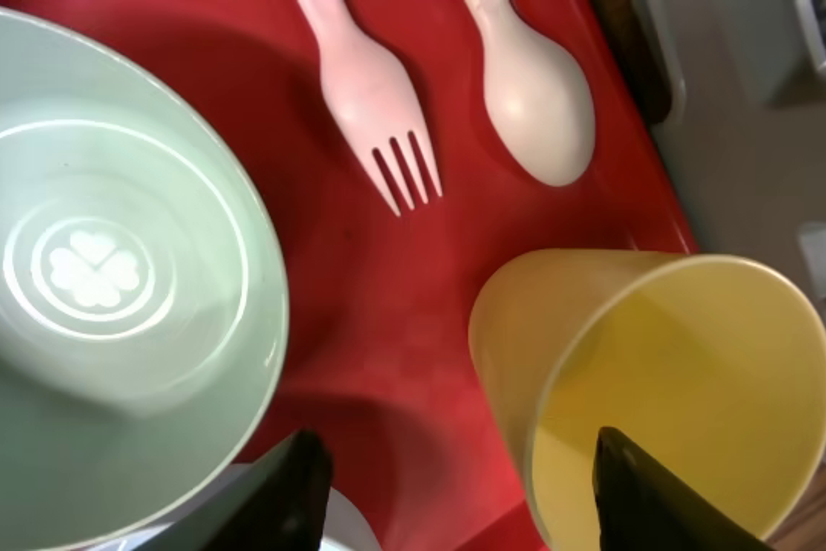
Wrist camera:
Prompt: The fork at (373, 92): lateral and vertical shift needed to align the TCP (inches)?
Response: left 1.0 inches / up 2.2 inches

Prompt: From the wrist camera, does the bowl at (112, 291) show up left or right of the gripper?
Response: left

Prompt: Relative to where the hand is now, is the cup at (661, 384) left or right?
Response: right

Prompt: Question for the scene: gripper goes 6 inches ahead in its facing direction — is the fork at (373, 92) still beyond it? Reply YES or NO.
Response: NO

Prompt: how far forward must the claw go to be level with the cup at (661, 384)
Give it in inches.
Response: about 2.0 inches

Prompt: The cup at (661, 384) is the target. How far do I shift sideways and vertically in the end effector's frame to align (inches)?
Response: right 2.4 inches / down 0.9 inches

